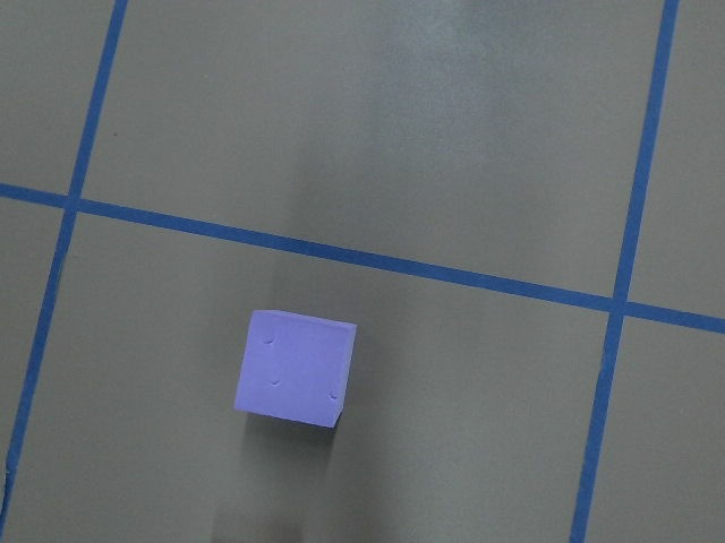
### From the camera, how far is the spot at pixel (x=676, y=428) (centimetres)? Just the number.
35.3

### How far would I have to move to get from the spot at pixel (x=526, y=261) to the spot at pixel (x=503, y=35) in a straight line (centimetres)? Just the number.
16.6

### What distance is the spot at pixel (x=526, y=261) from the camera at (centimetres)? Just the number.
36.8

### So how far away from us is the spot at pixel (x=134, y=148) in this picture (centimetres)? Just the number.
39.2

### Estimate depth: the spot at pixel (x=426, y=463). (Unit: centimetres) Just the number.
36.2

### dist the spot at pixel (x=134, y=148) to the spot at pixel (x=426, y=463) (centimetres)? Just the number.
31.3

### does the spot at pixel (x=700, y=391) exceed 20 centimeters in distance from the camera
Yes

